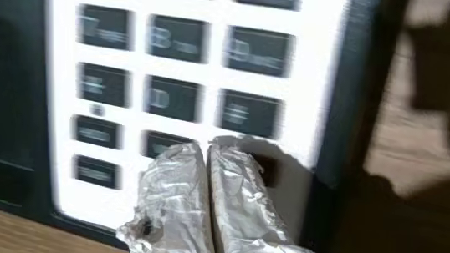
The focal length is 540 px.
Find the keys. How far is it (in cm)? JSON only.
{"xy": [176, 38], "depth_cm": 13.1}
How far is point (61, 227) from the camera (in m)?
0.173
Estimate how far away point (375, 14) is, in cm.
11.2
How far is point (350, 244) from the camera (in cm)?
16.6
